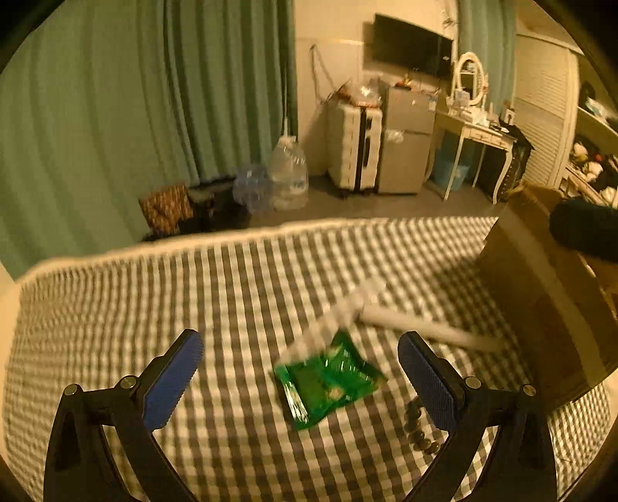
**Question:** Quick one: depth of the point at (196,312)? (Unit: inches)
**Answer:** Somewhere near 9.5 in.

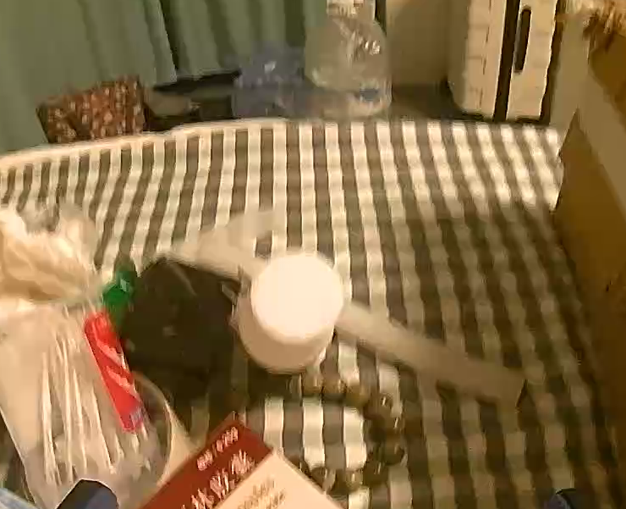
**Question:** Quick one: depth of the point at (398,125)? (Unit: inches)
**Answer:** Somewhere near 16.2 in.

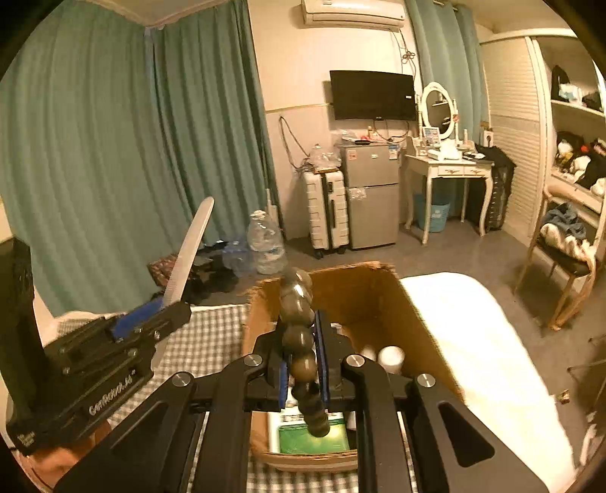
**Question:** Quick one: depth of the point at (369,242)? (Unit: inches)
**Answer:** Somewhere near 69.0 in.

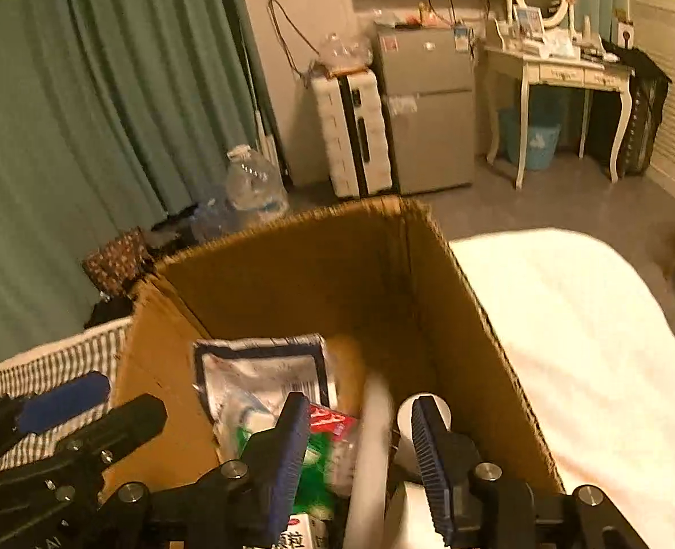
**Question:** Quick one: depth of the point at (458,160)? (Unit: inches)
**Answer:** Somewhere near 60.4 in.

